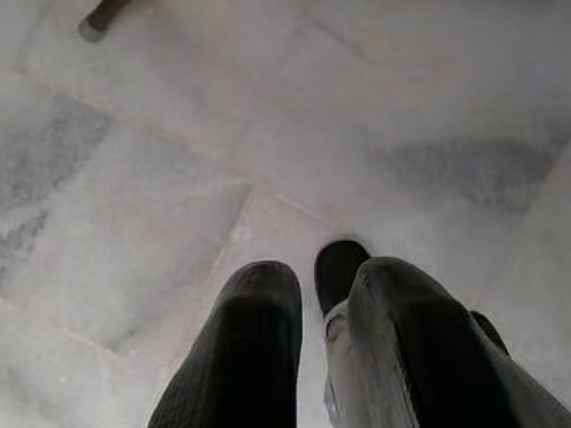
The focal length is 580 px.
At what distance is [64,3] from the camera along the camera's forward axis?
2.306 feet

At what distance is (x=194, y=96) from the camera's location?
26.73 inches

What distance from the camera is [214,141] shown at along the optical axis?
67.3 centimetres

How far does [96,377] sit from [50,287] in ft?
0.387

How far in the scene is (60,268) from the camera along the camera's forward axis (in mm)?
678

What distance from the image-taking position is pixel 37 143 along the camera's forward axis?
69.3cm

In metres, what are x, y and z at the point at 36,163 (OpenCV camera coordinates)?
(-0.295, -0.060, 0.691)

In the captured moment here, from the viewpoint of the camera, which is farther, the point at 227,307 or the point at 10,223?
the point at 10,223

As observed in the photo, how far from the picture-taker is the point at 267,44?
0.676 metres

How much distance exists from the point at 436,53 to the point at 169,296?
0.407 m

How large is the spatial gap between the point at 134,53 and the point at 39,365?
1.254 ft

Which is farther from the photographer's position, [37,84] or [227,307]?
[37,84]

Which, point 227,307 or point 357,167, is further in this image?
point 357,167

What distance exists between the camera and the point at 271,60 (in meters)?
0.675

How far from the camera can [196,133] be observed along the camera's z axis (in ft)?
2.216

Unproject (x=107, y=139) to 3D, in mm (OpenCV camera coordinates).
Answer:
(-207, -87, 685)

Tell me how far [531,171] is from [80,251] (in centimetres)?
51.8

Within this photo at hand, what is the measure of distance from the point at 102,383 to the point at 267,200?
284 mm

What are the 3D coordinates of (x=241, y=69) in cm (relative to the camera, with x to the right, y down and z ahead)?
(-5.0, -16.6, 67.7)

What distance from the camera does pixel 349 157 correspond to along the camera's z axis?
0.660m

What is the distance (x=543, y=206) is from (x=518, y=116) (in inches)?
4.05
